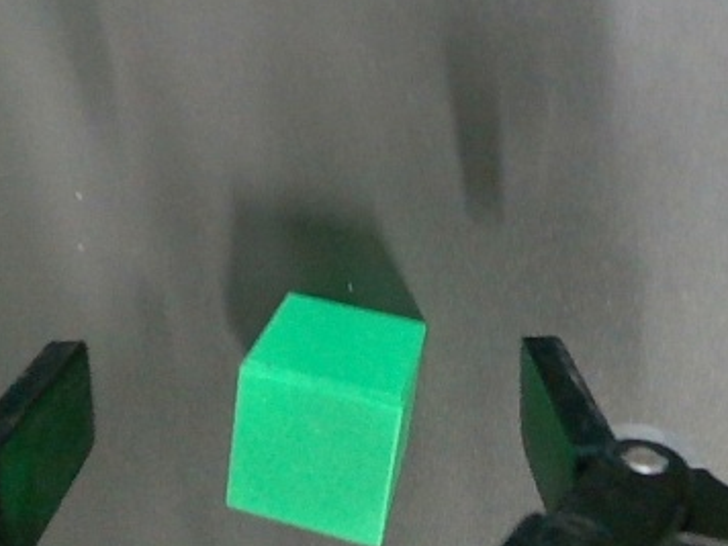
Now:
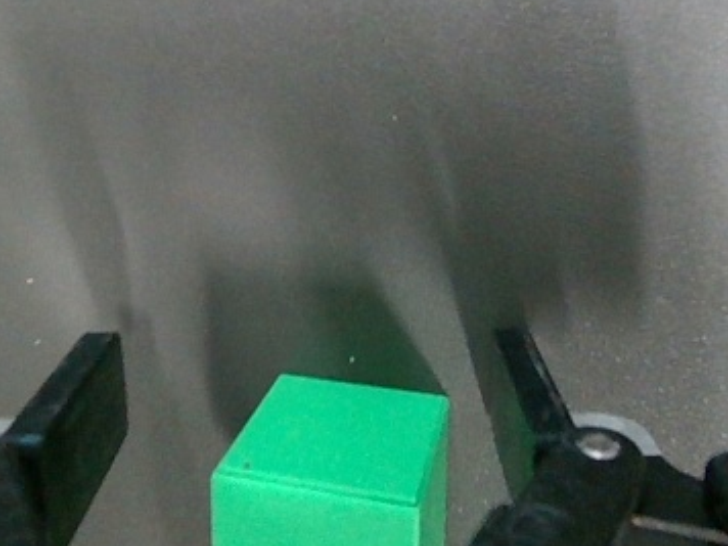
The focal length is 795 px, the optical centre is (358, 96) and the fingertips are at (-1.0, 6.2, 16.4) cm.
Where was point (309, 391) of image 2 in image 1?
[312, 305]
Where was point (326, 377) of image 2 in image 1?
[326, 297]
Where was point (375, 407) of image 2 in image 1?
[366, 328]
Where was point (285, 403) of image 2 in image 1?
[293, 314]
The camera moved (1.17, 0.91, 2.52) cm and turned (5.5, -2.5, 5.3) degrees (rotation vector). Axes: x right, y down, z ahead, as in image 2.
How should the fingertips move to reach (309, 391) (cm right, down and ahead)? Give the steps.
In image 1: (312, 305)
Lens distortion: small
Without the rotation = (312, 305) rotated by (-5.5, 2.5, -5.3) degrees = (370, 390)
Shift in x = 370 - 309 = 61 px
Pixels from centre = 370 - 358 = 12 px
Depth = (focal length · move right - pixels from centre · move ahead) / shift = (795 · 1.17 - 12 · 2.52) / 61 = (930.15 - 30.24) / 61 = 899.91 / 61 = 14.8 cm
Right of the camera = (x - centre x) · depth / focal length = (309 - 358) · 14.8 / 795 = -0.9 cm
Down from the camera = (y - centre y) · depth / focal length = (391 - 96) · 14.8 / 795 = 5.5 cm
Offset = (right, down, depth) - fingertips = (-0.9, 5.5, 14.8) - (-1.0, 6.2, 16.4) = (0.1, -0.7, -1.6) cm
Is that point where the fingertips would close? yes
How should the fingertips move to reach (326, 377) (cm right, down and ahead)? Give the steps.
In image 1: (326, 297)
Lens distortion: small
Without the rotation = (326, 297) rotated by (-5.5, 2.5, -5.3) degrees = (383, 381)
Shift in x = 383 - 326 = 57 px
Pixels from centre = 383 - 358 = 25 px
Depth = (focal length · move right - pixels from centre · move ahead) / shift = (795 · 1.17 - 25 · 2.52) / 57 = (930.15 - 63) / 57 = 867.15 / 57 = 15.2 cm
Right of the camera = (x - centre x) · depth / focal length = (326 - 358) · 15.2 / 795 = -0.6 cm
Down from the camera = (y - centre y) · depth / focal length = (377 - 96) · 15.2 / 795 = 5.4 cm
Offset = (right, down, depth) - fingertips = (-0.6, 5.4, 15.2) - (-1.0, 6.2, 16.4) = (0.4, -0.8, -1.2) cm
Is that point where the fingertips would close? yes
